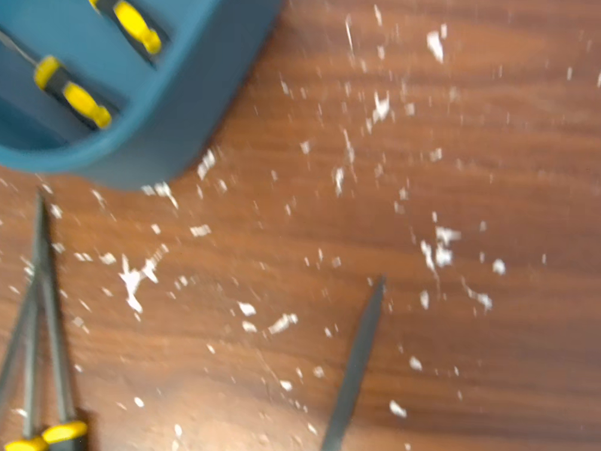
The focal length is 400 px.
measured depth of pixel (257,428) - 18 centimeters
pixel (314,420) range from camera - 18 centimeters
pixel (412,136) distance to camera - 20 centimeters
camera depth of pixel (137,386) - 19 centimeters
